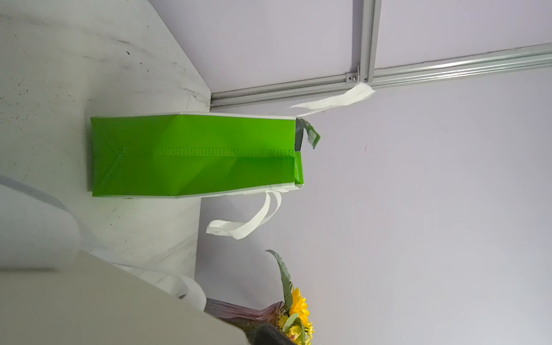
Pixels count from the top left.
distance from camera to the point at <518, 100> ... 27.4 inches
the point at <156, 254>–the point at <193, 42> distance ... 16.8 inches
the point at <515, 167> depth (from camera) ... 25.8 inches
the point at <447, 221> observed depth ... 25.7 inches
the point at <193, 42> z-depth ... 26.8 inches
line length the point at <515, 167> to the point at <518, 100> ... 5.5 inches
